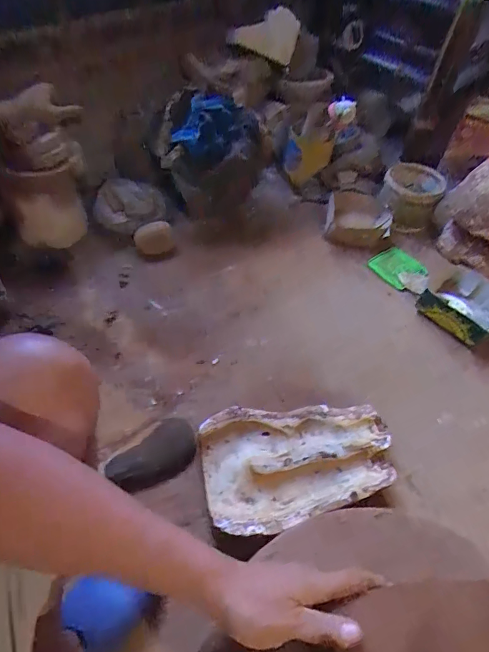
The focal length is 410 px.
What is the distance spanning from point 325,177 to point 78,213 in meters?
0.759

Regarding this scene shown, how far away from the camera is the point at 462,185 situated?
114.1 cm

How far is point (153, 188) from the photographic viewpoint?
4.044 feet

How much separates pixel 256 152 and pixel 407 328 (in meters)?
0.660

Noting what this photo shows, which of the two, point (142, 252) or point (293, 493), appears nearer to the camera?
point (293, 493)

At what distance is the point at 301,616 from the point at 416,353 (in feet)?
2.558

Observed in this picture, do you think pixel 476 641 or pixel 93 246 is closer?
pixel 476 641

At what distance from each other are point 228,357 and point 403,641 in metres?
0.650

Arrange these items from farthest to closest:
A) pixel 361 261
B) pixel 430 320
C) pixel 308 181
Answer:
1. pixel 308 181
2. pixel 361 261
3. pixel 430 320

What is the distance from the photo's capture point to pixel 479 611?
36.3cm

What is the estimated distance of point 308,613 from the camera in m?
0.345

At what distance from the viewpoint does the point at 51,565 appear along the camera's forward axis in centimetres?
32.5

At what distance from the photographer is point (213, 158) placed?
3.837 ft

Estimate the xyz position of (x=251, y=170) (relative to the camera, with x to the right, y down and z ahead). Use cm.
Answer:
(2.2, -46.8, 124.6)

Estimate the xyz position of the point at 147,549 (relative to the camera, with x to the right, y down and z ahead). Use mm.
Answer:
(-81, 186, 344)

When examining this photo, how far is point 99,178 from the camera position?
1266 millimetres

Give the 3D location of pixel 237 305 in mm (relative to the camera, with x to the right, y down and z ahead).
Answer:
(-18, -53, 1049)

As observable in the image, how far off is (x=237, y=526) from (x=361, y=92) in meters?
1.273

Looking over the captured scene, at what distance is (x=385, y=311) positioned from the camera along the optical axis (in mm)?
1082

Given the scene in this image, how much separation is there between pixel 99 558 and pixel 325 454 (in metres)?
0.505

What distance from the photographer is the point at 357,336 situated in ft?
3.410

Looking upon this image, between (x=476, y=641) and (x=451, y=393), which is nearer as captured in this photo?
(x=476, y=641)

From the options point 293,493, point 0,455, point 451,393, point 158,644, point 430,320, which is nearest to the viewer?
point 0,455
